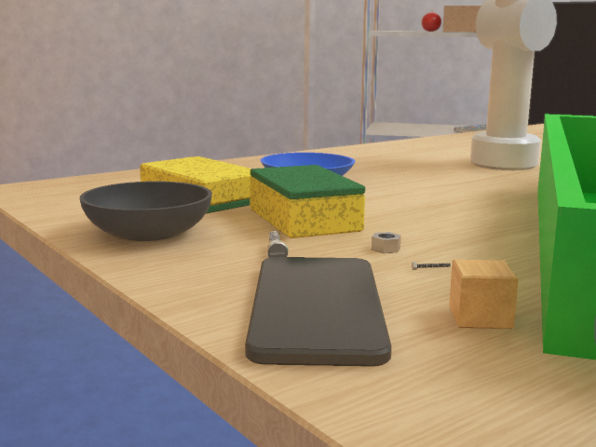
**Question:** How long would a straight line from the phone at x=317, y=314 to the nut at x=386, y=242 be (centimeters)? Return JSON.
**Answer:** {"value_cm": 14.5}

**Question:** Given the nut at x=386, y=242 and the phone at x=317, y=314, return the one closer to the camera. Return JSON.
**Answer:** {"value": "phone"}

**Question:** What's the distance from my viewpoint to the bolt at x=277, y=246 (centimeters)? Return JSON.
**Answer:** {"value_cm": 49.7}

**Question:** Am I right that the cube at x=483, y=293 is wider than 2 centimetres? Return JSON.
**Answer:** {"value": true}

